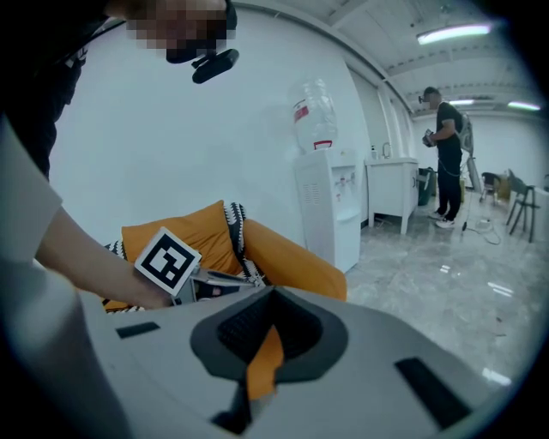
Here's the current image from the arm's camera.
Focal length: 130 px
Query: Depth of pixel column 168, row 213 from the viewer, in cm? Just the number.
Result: 57.9
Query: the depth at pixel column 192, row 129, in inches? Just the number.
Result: 21.9
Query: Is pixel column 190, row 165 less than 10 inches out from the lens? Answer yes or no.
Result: No.
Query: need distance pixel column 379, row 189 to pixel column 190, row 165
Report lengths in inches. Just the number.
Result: 67.8
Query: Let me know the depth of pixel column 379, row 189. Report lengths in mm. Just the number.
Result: 1188
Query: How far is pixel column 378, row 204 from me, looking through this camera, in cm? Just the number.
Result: 124.2
